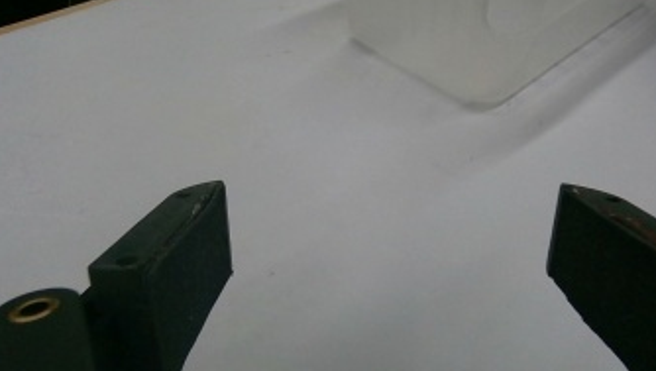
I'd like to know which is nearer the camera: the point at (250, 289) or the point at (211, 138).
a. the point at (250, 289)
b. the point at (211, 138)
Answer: a
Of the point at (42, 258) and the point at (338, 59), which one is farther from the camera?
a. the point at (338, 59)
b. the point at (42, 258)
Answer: a
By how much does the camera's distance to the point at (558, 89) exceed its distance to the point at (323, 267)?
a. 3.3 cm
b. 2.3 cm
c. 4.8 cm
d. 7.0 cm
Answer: d
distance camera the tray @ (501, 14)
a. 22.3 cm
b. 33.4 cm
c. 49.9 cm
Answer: a
